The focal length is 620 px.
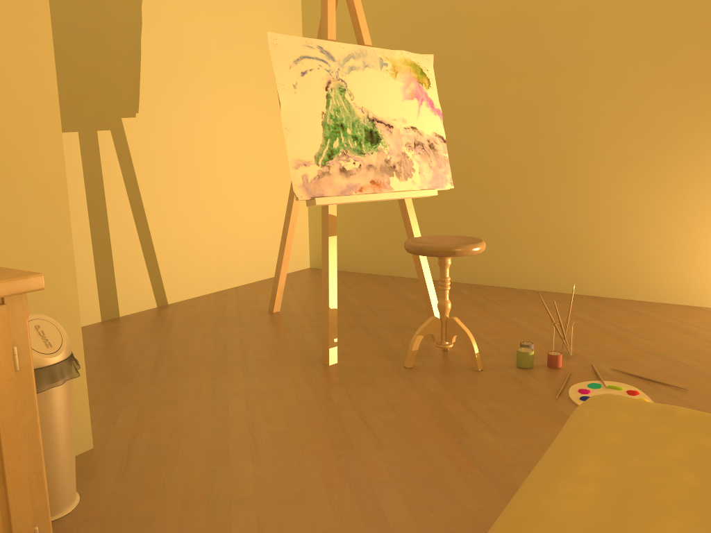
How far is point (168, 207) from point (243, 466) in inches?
95.9

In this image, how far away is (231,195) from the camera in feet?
14.3

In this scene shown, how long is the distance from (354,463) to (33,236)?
1148 millimetres

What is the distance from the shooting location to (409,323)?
3400 millimetres

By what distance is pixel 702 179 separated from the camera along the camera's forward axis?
3.54m

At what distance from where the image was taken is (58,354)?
1547 millimetres

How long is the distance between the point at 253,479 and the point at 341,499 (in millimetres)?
283

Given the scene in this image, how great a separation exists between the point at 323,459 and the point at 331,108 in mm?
1589

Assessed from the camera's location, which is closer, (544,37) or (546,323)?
(546,323)

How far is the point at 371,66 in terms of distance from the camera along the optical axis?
2.98m

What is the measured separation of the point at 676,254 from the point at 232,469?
3.01 m

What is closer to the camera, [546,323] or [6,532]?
[6,532]

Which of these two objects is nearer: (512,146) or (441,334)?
(441,334)

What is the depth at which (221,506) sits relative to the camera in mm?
1636

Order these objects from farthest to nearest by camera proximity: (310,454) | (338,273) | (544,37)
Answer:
(338,273) > (544,37) > (310,454)

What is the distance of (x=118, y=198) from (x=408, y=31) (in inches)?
91.2

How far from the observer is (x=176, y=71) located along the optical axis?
12.7 feet

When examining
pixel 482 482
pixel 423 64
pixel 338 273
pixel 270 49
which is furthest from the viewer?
pixel 338 273

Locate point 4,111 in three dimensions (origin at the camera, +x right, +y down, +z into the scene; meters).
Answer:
(-0.95, -0.42, 1.67)

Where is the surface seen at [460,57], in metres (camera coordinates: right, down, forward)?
(0.72, -1.43, 4.21)

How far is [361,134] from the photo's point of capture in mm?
2891

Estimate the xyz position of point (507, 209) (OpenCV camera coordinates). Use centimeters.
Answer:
(104, -39, 420)

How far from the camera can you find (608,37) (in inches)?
146
